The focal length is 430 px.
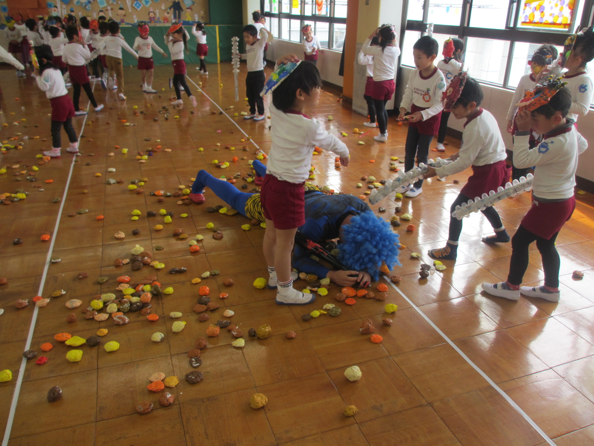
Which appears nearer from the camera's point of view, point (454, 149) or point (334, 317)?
point (334, 317)

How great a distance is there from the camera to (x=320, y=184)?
14.1 feet

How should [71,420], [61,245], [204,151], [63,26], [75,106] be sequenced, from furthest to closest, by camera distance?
[63,26] → [75,106] → [204,151] → [61,245] → [71,420]

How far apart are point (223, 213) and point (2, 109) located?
575 cm

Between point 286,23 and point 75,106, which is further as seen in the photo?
point 286,23

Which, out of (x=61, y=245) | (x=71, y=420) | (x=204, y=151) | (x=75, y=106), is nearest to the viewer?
(x=71, y=420)

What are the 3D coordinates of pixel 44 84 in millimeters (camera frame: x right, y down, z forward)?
(-2702, -1475, 4617)

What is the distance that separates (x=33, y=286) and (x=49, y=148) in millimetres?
3218

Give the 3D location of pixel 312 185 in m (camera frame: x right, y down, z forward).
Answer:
(0.12, -0.29, 3.31)

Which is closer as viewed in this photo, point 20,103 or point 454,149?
point 454,149

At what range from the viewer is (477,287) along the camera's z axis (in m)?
2.76

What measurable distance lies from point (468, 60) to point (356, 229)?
15.3 ft

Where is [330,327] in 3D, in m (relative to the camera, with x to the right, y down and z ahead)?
(0.19, 0.58, 2.39)

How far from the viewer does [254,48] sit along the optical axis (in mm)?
6133

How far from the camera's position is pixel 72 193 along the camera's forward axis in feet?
13.2

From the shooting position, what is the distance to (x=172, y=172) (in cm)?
458

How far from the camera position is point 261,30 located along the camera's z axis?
20.2ft

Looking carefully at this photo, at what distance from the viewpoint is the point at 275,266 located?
248cm

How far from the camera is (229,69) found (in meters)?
12.2

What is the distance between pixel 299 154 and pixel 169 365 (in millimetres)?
1216

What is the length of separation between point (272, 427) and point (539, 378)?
130 centimetres

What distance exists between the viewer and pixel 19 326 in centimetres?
235

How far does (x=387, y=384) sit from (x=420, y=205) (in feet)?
7.29
